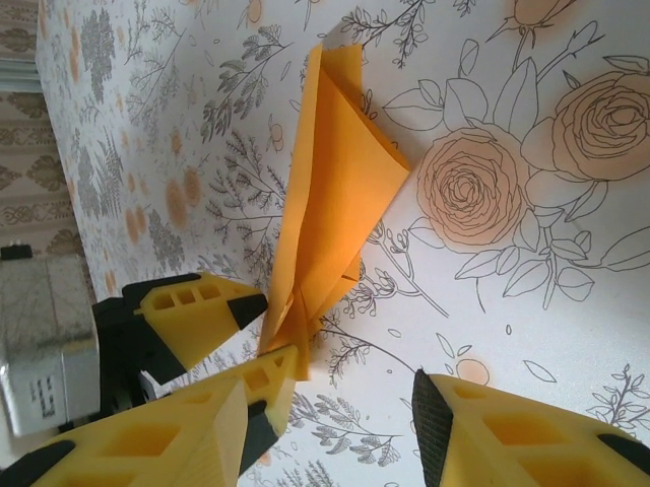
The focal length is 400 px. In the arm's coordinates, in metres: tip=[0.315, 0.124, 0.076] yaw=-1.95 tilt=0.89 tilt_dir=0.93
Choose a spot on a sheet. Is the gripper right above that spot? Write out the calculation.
Sheet: pixel (504, 279)
Going straight down, the gripper lands at: (478, 315)
Gap right in the image ≈ 0.008 m
Gap up in the image ≈ 0.015 m
Image right, in the arm's axes = (cos(yaw), sin(yaw)) = (cos(-1.95), sin(-1.95)) = (-0.370, -0.929)
Image up, in the arm's axes = (-sin(yaw), cos(yaw)) = (0.929, -0.370)
Move = gap right × image right + gap up × image up = 0.008 × (-0.370, -0.929) + 0.015 × (0.929, -0.370) = (0.011, -0.013) m
Target = tip + move = (0.315, 0.124) + (0.011, -0.013) = (0.326, 0.111) m
Length of the move = √(0.011² + (-0.013)²) = 0.017 m
Lined up (within 0.02 m)? 0.017 < 0.02, so yes
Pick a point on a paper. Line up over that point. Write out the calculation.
Paper: pixel (348, 171)
Going straight down, the gripper lands at: (478, 315)
Gap right in the image ≈ -0.055 m
Gap up in the image ≈ 0.046 m
Image right, in the arm's axes = (cos(yaw), sin(yaw)) = (cos(-1.95), sin(-1.95)) = (-0.370, -0.929)
Image up, in the arm's axes = (-sin(yaw), cos(yaw)) = (0.929, -0.370)
Move = gap right × image right + gap up × image up = -0.055 × (-0.370, -0.929) + 0.046 × (0.929, -0.370) = (0.063, 0.034) m
Target = tip + move = (0.315, 0.124) + (0.063, 0.034) = (0.378, 0.158) m
Length of the move = √(0.063² + 0.034²) = 0.072 m
Lined up already (within 0.02 m)? 0.072 ≥ 0.02, so no
